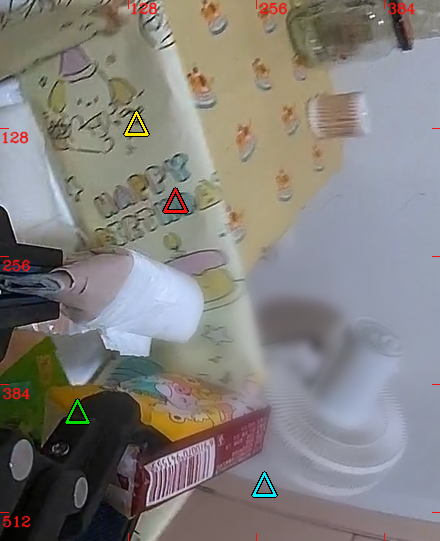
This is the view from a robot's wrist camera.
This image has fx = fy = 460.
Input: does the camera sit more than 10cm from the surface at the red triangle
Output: Yes.
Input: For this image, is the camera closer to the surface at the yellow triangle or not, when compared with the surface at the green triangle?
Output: No.
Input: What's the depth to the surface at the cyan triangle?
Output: Approx. 118.1cm.
